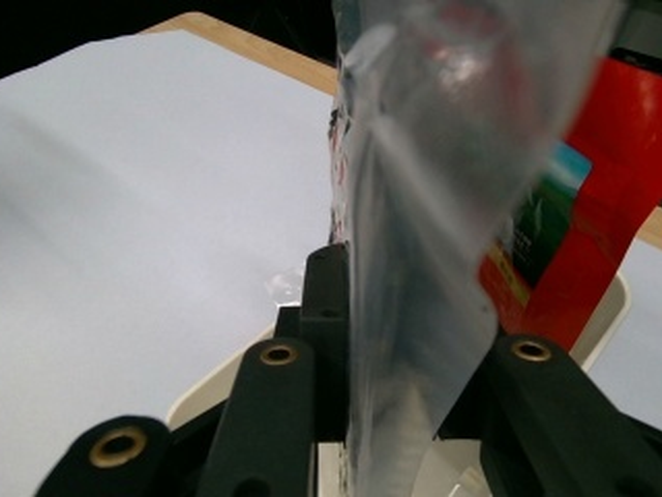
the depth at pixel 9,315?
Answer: 13.5 inches.
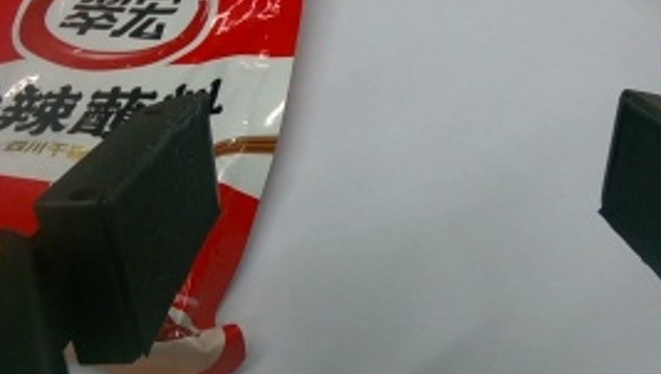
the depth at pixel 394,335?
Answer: 6.1 inches.
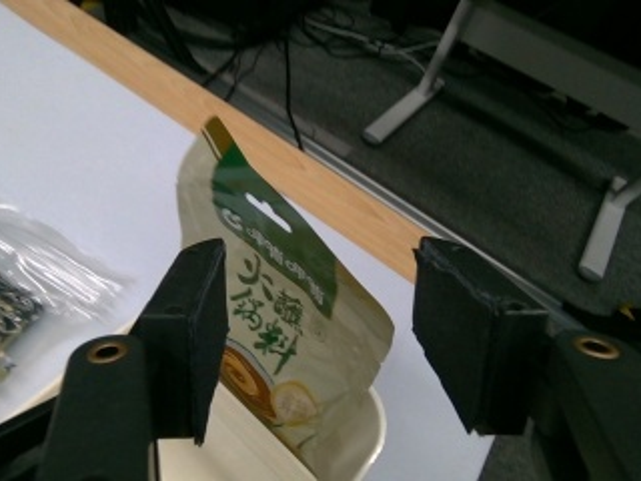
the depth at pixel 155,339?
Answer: 2.7 inches.
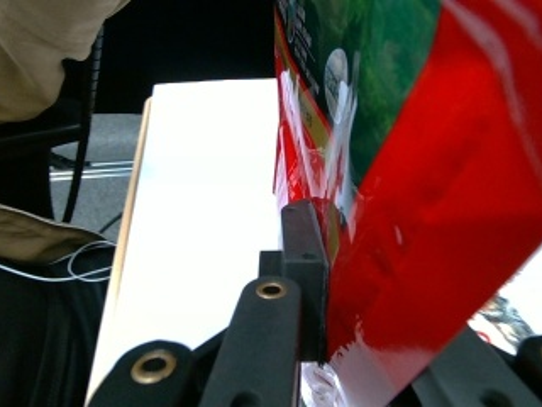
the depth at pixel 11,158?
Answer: 16.8 inches.
